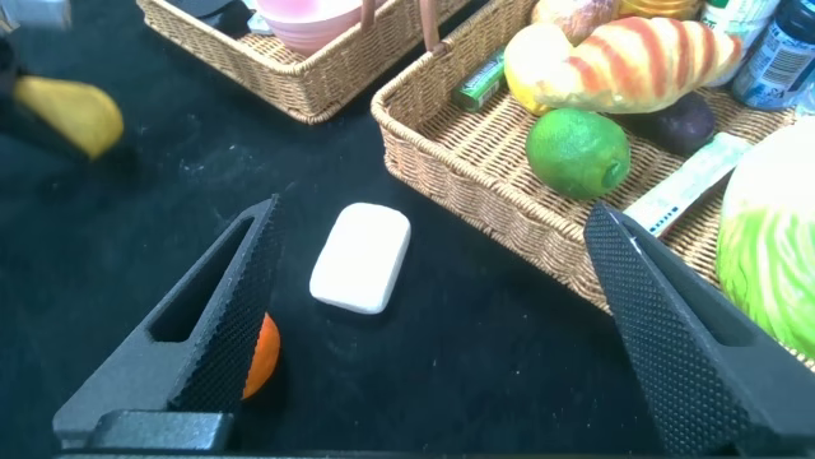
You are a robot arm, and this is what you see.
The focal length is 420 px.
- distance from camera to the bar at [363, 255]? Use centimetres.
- 31.7 centimetres, roughly.
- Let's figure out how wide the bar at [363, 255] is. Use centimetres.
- 6.3 centimetres, roughly.
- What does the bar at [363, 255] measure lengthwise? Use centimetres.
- Maybe 8.8 centimetres.
